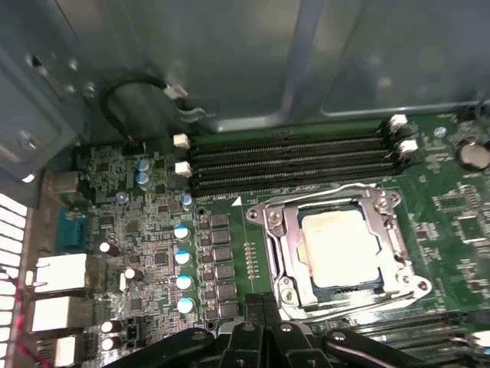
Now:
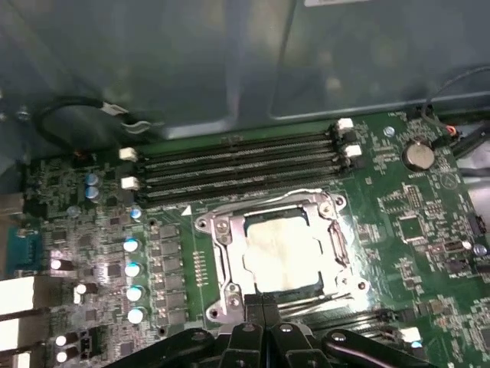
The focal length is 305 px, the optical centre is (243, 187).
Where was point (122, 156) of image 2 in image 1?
[175, 142]
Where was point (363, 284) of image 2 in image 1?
[424, 283]
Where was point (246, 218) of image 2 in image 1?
[299, 209]
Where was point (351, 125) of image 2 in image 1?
[404, 121]
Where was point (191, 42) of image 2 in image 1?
[266, 19]
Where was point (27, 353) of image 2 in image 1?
[73, 338]
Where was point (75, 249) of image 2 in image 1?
[121, 235]
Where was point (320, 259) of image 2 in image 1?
[378, 255]
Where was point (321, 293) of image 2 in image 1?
[382, 291]
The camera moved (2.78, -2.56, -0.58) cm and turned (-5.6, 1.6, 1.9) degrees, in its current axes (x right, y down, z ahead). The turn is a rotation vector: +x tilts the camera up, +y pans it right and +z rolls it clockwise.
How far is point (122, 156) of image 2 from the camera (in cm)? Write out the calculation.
Match in image 1: (175, 142)
Lens distortion: small
With the camera's turn undone = (175, 142) rotated by (5.6, -1.6, -1.9) degrees = (163, 113)
Disparity in y = 113 - 156 = -43 px
Pixels from centre = 113 - 187 = -74 px
Depth = (focal length · move down - pixels from centre · move ahead) / disparity = (305 · (-2.56) - (-74) · (-0.58)) / (-43) = (-780.8 - 42.92) / (-43) = -823.72 / (-43) = 19.2 cm
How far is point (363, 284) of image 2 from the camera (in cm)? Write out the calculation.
Match in image 1: (424, 283)
Lens distortion: small
With the camera's turn undone = (424, 283) rotated by (5.6, -1.6, -1.9) degrees = (411, 244)
Disparity in x = 411 - 363 = 48 px
Pixels from centre = 411 - 243 = 168 px
Depth = (focal length · move right - pixels from centre · move ahead) / disparity = (305 · 2.78 - 168 · (-0.58)) / 48 = (847.9 - (-97.44)) / 48 = 945.34 / 48 = 19.7 cm
